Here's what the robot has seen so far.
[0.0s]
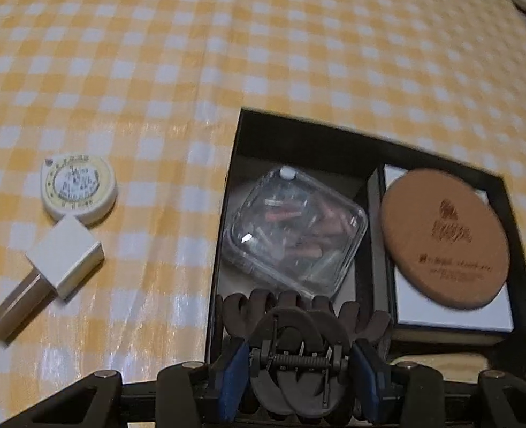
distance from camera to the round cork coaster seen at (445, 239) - 22.7 centimeters.
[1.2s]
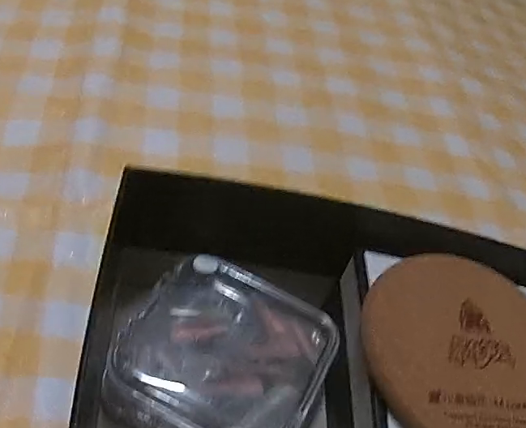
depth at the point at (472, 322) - 22.5 centimeters.
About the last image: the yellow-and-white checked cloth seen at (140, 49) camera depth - 38.6 centimeters.
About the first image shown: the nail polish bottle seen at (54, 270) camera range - 20.7 centimeters.
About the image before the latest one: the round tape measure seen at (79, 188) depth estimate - 24.1 centimeters.
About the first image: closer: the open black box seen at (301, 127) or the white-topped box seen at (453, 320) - The white-topped box.
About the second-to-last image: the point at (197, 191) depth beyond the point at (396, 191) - 3.8 centimeters.
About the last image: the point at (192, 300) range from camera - 23.6 centimeters.
